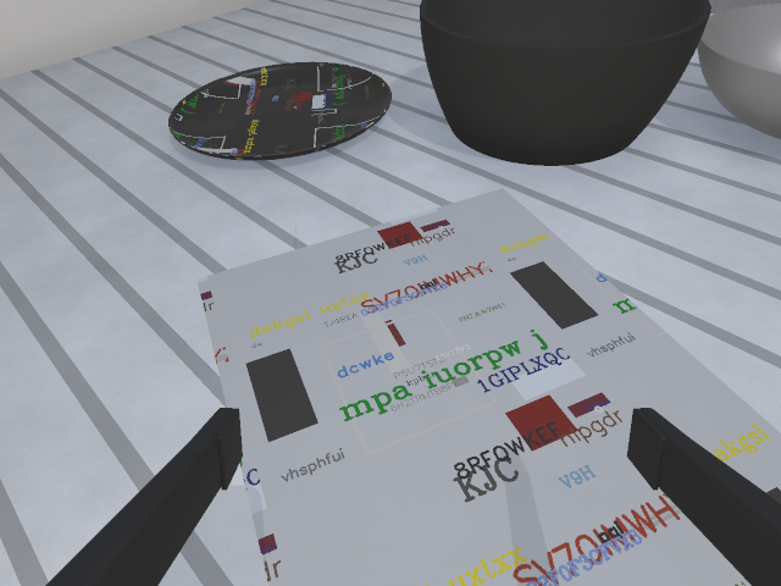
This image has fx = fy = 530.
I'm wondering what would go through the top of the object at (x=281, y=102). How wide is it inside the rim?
18.9 centimetres.
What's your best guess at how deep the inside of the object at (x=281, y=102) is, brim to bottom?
1.2 centimetres.
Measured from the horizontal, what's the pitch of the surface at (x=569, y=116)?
75°.
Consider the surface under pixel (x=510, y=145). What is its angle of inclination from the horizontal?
67°.
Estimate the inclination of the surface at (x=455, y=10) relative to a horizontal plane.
83°.
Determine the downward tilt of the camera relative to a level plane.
43°.
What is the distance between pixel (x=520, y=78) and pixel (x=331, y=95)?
22.0 centimetres.
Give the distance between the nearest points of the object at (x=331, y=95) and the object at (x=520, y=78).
4.0 centimetres.
